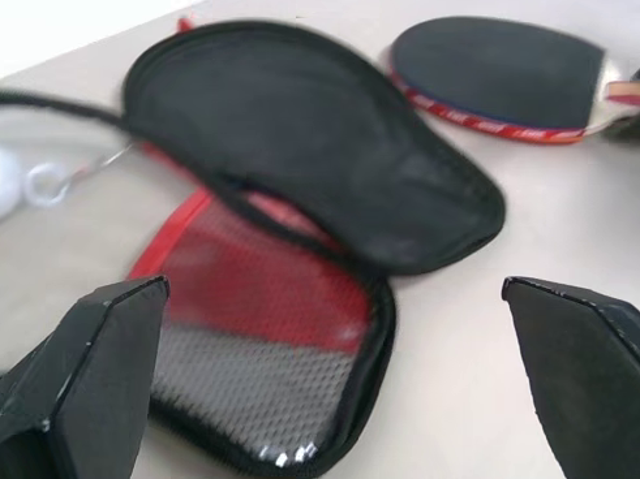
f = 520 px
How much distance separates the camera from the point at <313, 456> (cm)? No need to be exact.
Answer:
~19 centimetres.
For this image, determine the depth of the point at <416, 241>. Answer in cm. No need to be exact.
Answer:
~26 centimetres.
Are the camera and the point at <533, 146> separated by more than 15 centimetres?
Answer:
Yes.
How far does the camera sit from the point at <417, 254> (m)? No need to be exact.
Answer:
~0.26 metres.
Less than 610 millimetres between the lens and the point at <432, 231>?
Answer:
Yes.
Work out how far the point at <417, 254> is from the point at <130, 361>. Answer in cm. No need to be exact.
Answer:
~19 centimetres.
